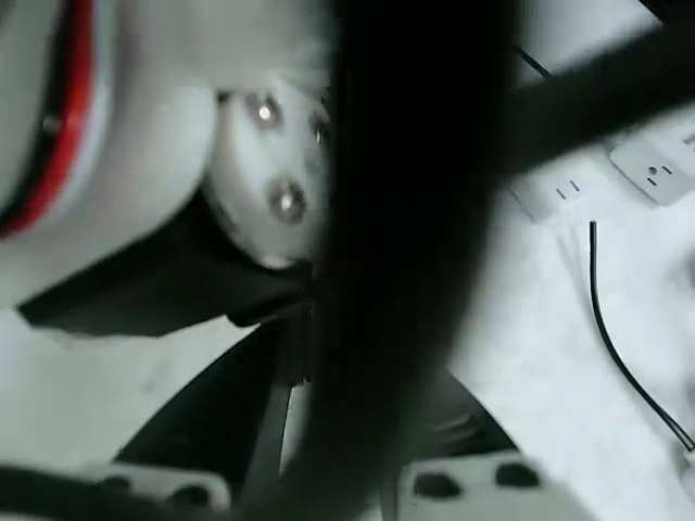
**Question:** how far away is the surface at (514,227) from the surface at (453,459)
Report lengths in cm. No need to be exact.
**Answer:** 22

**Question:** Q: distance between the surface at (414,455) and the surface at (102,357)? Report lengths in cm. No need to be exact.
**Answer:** 17

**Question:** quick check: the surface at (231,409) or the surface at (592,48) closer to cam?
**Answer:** surface at (231,409)

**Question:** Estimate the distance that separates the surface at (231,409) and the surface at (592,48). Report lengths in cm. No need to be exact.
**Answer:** 38

